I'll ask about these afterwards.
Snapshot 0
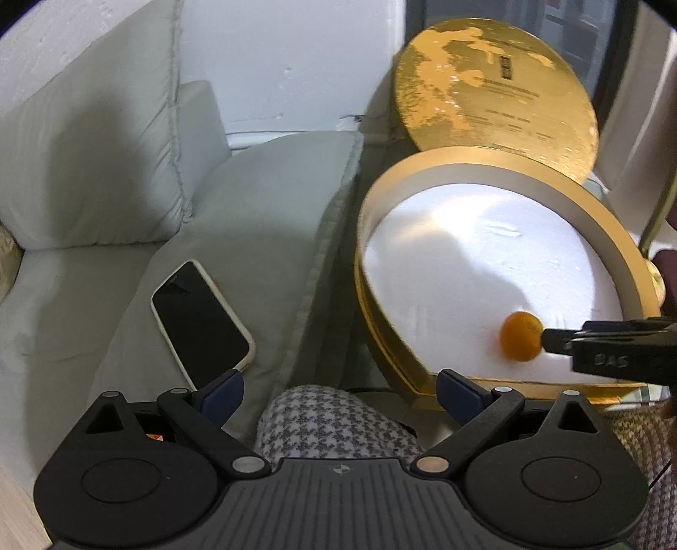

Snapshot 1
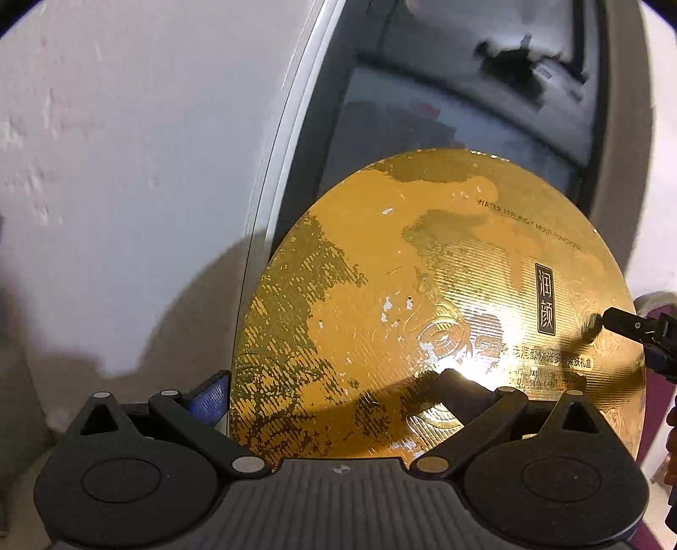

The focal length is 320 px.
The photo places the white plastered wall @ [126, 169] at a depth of 22.9cm.
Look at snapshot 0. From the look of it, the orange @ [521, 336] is 23.9cm from the camera.
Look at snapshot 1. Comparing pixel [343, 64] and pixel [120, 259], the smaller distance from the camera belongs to pixel [120, 259].
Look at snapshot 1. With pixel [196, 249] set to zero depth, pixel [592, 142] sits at 11.2cm.
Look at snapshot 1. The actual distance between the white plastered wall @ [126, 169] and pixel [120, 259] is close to 9.0cm.
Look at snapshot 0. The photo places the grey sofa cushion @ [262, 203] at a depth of 38.9cm.
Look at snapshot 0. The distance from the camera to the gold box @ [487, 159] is 35.0cm.
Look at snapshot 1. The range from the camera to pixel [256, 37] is 22.6cm.
